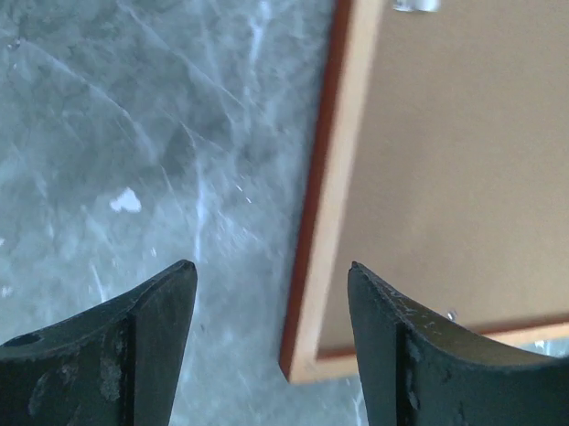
Looking down the gripper's axis, how far ahead of the tips is the brown backing board at 506,186?
4.4in.
L/R offset to the brown backing board at 506,186 from the tips?
Right: 6.2in.
